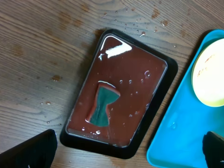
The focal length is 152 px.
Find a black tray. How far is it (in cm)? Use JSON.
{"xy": [167, 84], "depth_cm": 37.6}
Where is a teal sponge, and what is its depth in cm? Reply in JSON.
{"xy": [102, 107], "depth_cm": 36.5}
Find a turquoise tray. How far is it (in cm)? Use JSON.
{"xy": [213, 126], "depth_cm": 47.5}
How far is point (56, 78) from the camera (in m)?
0.324
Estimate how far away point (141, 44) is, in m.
0.347
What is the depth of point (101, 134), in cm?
38.3
